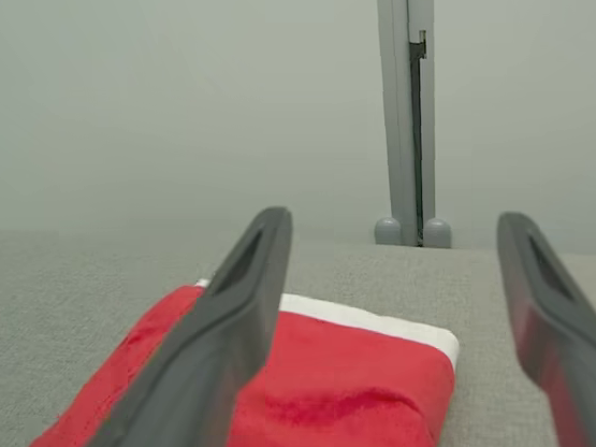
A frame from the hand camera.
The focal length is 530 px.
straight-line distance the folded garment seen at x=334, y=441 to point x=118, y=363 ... 10.8 centimetres
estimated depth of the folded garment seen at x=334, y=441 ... 21.4 centimetres
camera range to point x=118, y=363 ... 26.0 centimetres
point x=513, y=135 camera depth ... 62.0 centimetres
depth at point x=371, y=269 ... 41.9 centimetres
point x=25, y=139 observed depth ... 90.5 centimetres
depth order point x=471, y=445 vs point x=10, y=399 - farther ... point x=10, y=399
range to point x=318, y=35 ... 65.3 centimetres
